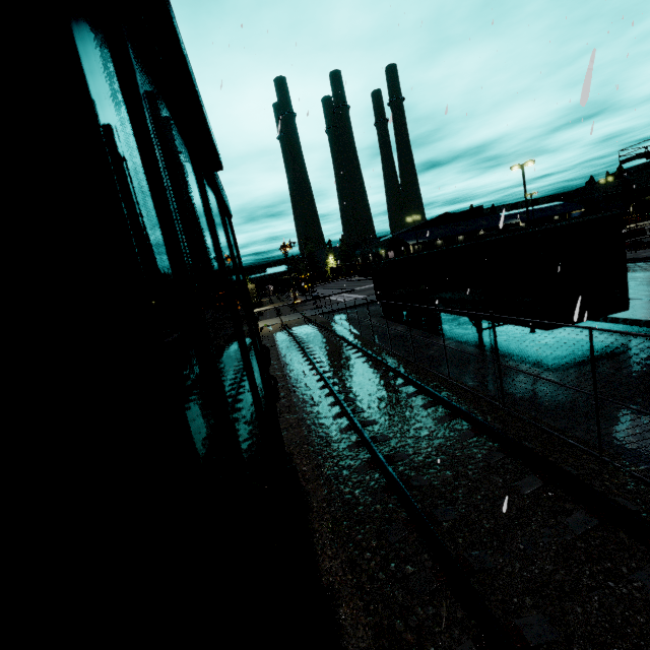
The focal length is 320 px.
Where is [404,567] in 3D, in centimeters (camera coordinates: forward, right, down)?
(384, 94, 286)

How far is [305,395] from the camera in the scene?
33.5 ft

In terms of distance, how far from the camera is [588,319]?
8984 millimetres

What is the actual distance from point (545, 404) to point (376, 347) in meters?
7.51

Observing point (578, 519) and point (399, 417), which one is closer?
point (578, 519)

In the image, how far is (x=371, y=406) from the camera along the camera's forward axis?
8273mm

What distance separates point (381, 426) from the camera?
7195 millimetres

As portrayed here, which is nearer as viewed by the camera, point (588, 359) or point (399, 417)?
point (399, 417)

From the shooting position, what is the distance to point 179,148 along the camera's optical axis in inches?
73.0

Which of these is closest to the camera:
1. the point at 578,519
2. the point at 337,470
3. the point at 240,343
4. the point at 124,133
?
the point at 124,133

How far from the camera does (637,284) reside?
16.1m

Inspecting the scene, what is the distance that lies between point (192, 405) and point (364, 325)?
20.3m

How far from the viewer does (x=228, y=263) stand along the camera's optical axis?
315 centimetres

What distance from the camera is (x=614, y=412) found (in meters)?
6.64

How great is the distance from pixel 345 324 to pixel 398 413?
14547 mm

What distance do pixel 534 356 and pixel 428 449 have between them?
664 centimetres

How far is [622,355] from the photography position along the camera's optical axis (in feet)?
30.0

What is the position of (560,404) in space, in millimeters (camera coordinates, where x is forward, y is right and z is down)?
(6996, 5061, 1716)

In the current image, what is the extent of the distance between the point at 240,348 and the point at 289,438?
226 inches

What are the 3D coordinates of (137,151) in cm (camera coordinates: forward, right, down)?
(102, -59, -54)

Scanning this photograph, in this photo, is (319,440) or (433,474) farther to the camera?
(319,440)

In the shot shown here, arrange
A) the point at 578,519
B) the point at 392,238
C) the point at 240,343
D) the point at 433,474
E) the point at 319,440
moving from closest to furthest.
1. the point at 240,343
2. the point at 578,519
3. the point at 433,474
4. the point at 319,440
5. the point at 392,238

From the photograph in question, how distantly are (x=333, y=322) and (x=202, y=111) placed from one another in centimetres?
2151
